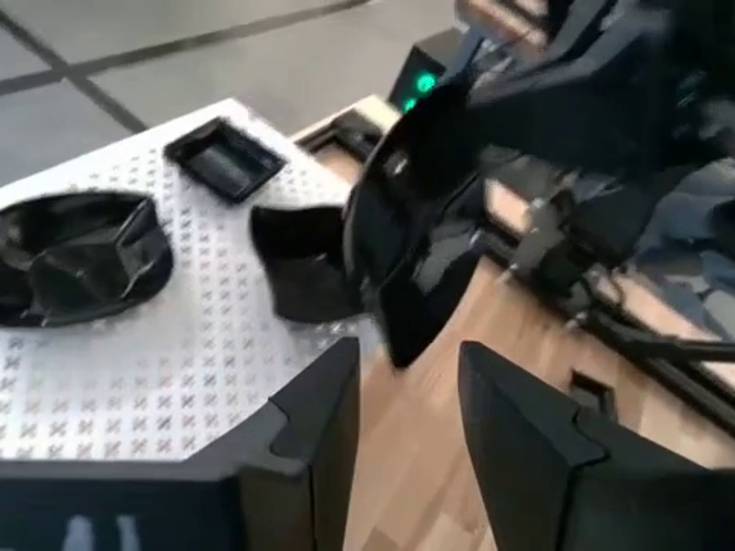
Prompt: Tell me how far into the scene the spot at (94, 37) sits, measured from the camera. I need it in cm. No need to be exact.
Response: 209cm

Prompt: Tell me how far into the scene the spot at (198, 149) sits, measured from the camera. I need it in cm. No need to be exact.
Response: 35cm

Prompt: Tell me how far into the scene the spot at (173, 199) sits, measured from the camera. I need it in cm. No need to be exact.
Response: 34cm

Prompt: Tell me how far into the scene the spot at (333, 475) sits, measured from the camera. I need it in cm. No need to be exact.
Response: 7cm

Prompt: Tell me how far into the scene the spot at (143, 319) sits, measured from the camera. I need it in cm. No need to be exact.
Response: 28cm

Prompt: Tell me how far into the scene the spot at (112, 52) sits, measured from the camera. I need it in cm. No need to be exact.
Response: 208cm

